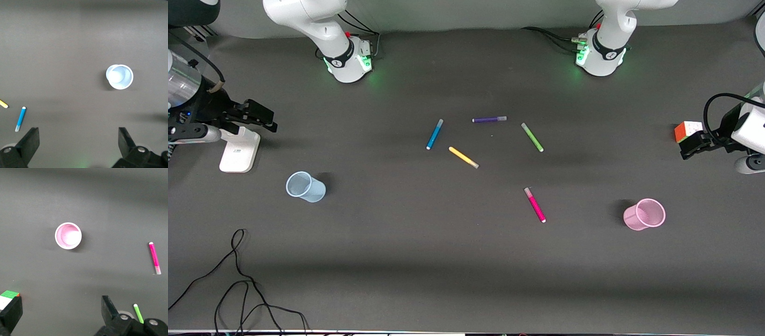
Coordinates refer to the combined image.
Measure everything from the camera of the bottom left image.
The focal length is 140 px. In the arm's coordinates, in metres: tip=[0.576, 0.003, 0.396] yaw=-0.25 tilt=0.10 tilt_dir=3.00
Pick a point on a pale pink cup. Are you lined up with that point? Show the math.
Pale pink cup: pixel (68, 235)
Where the gripper would land: (77, 259)
Offset right in the picture ~ -0.036 m
Offset up in the picture ~ 0.095 m
Picture right, in the arm's axes = (cos(yaw), sin(yaw)) = (cos(-0.25), sin(-0.25)) = (0.969, -0.247)
Picture up, in the arm's axes = (-sin(yaw), cos(yaw)) = (0.247, 0.969)
Move = offset right * picture right + offset up * picture up = -0.036 * (0.969, -0.247) + 0.095 * (0.247, 0.969) = (-0.011, 0.101) m
Target = tip + move = (0.576, 0.003) + (-0.011, 0.101) = (0.565, 0.104) m
Length of the move = sqrt((-0.011)**2 + 0.101**2) = 0.102 m
Lined up (within 0.02 m)? 0.102 >= 0.02, so no
